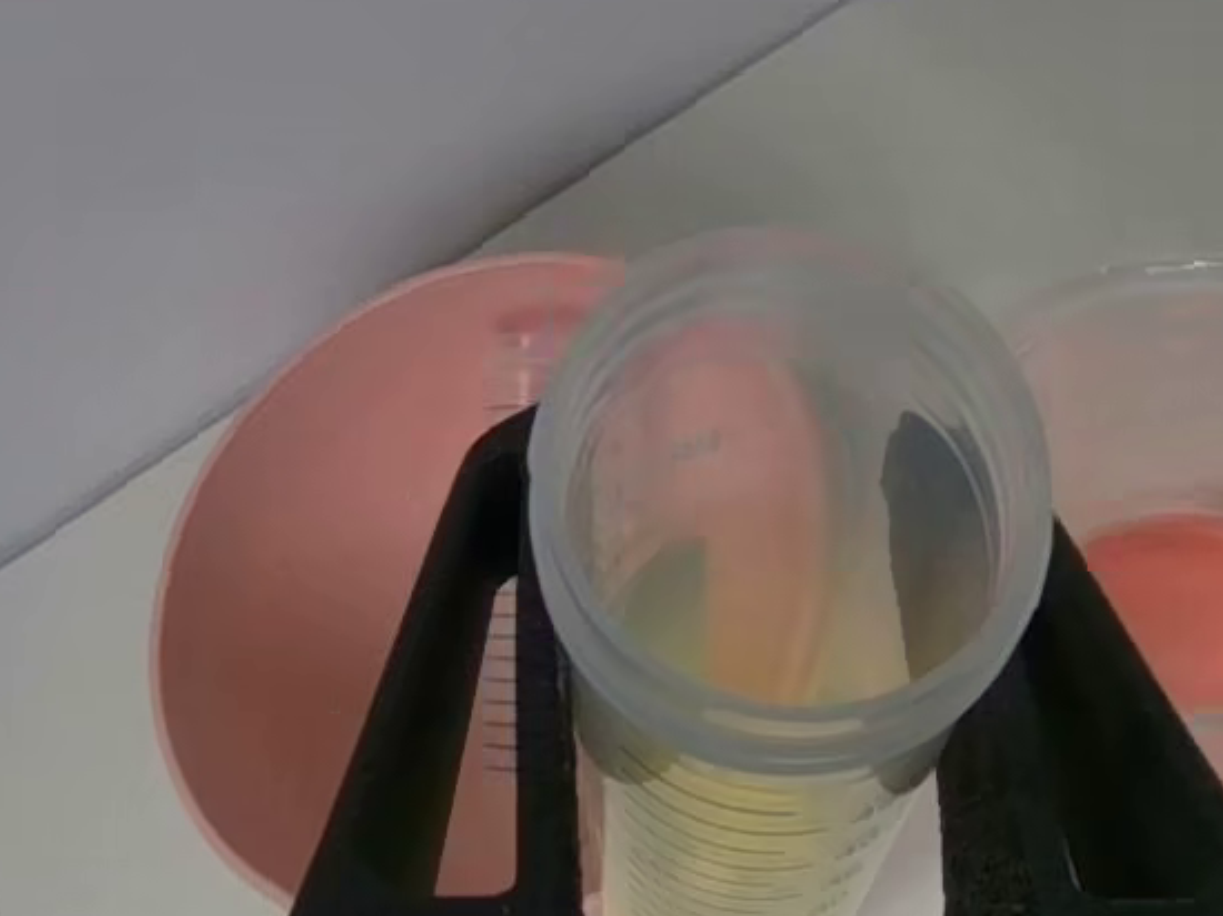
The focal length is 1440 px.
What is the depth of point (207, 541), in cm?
32.6
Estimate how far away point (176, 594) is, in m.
0.318
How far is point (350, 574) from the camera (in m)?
0.352
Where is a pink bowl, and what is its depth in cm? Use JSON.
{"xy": [332, 465], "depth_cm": 34.5}
